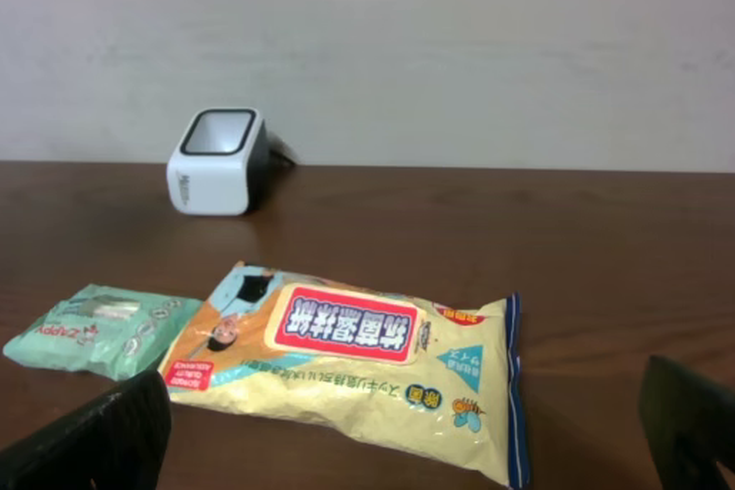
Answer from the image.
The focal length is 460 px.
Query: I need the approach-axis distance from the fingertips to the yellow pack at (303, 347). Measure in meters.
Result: About 0.147 metres
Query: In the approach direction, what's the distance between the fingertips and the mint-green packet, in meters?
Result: About 0.178 metres
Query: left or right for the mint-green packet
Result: Left
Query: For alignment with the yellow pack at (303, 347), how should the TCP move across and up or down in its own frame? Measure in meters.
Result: Left by 0.053 metres; down by 0.100 metres
